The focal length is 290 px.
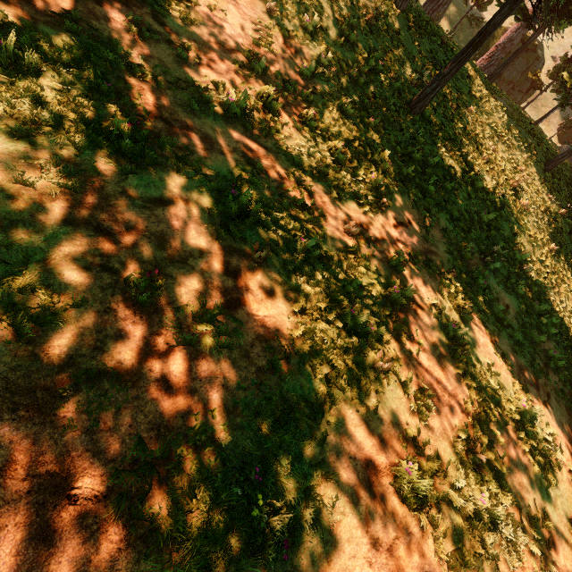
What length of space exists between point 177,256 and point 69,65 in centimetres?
422

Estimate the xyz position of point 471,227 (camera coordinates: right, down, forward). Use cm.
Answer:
(717, -226, 1105)

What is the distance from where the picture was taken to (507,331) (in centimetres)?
877

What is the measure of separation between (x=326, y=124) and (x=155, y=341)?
26.7 ft

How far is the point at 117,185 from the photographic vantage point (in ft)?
14.7

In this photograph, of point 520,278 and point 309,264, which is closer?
point 309,264

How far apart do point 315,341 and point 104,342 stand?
120 inches

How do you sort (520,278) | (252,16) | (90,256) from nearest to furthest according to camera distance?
(90,256)
(252,16)
(520,278)

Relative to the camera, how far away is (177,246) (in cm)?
448

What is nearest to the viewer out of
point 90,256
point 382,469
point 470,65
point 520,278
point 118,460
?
point 118,460

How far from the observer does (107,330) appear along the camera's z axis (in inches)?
136

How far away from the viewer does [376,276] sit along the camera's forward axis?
6656 millimetres

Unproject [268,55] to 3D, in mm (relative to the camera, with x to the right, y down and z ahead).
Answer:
(-534, -7054, 8766)

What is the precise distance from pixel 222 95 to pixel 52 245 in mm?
5538

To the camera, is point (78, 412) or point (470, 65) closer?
point (78, 412)

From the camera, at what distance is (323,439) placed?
4129 mm

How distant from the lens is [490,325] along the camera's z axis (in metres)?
8.50

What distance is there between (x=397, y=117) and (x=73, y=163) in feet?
36.3

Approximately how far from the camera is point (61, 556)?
8.14ft

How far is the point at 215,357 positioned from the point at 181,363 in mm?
447

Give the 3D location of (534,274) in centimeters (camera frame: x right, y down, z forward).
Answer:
(1094, -49, 1257)

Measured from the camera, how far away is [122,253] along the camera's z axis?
4000 mm

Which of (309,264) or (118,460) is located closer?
(118,460)
